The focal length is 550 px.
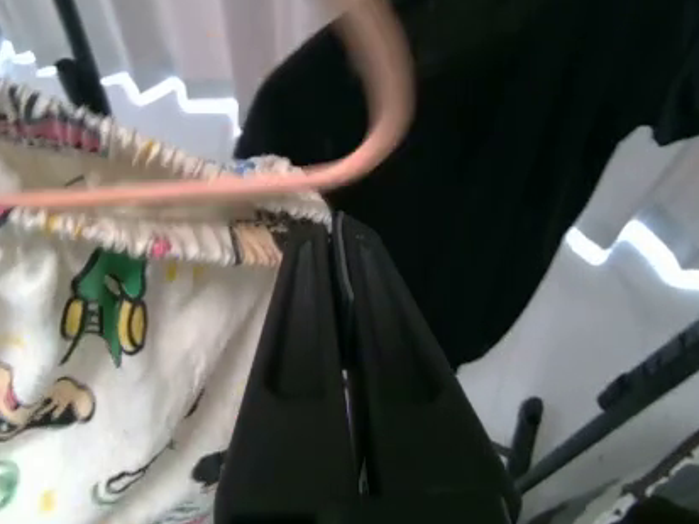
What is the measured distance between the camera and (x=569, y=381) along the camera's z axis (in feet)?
4.02

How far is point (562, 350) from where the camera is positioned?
49.52 inches

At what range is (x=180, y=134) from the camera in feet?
5.03

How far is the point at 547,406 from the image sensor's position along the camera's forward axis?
3.940 feet
